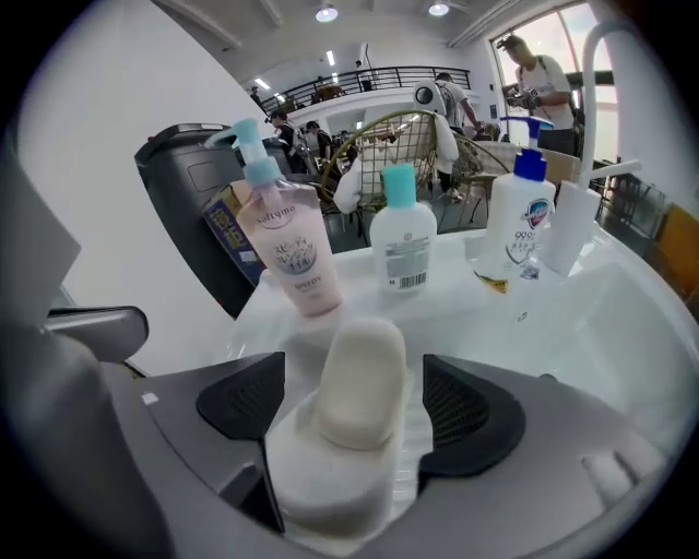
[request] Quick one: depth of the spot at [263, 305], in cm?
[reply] About 21.9 centimetres from the camera.
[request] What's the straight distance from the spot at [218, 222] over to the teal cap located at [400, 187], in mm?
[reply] 650 millimetres or so.
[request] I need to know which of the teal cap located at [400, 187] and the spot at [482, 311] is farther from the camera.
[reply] I'd go with the spot at [482, 311].
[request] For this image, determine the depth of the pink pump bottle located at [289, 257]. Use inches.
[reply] I'd estimate 5.6 inches.
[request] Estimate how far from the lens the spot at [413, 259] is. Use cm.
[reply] Approximately 15.2 centimetres.
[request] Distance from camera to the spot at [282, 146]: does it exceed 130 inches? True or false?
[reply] False.
